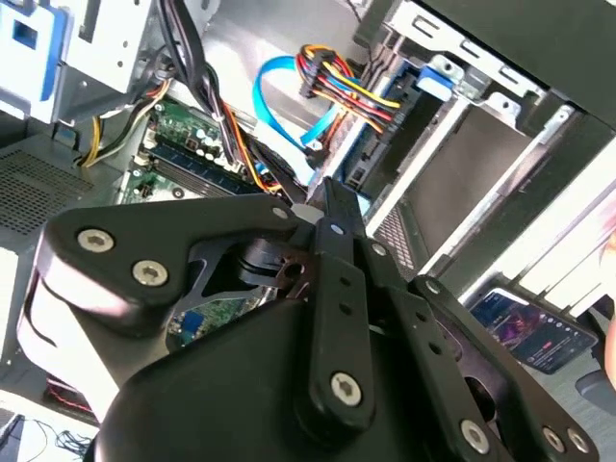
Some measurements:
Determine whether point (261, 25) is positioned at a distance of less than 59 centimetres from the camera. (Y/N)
Y
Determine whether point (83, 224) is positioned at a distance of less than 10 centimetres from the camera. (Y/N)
Y
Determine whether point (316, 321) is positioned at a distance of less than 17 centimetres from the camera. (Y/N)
Y
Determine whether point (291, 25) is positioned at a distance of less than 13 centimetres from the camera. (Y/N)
N
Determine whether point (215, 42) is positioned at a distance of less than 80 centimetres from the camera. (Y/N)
Y
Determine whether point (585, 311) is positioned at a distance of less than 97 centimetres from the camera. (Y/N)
Y
